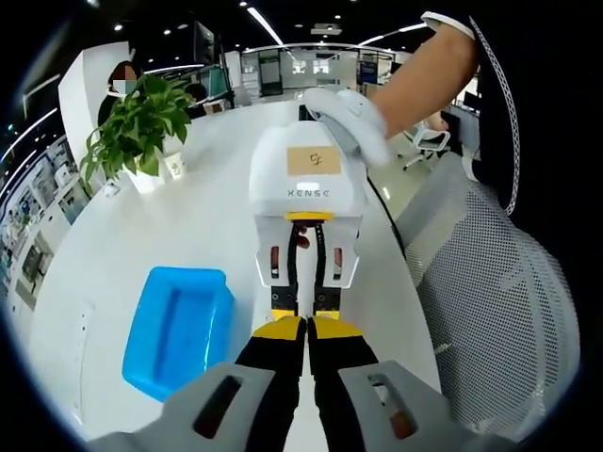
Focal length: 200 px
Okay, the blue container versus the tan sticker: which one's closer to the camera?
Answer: the tan sticker
